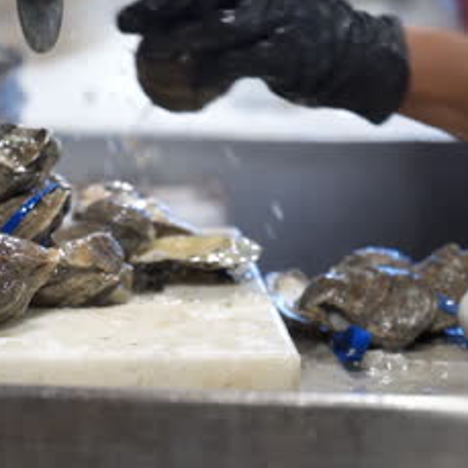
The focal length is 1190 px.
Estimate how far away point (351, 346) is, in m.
1.19
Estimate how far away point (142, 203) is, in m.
1.36
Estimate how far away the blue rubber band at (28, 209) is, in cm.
119.3
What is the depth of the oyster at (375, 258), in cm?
131.5
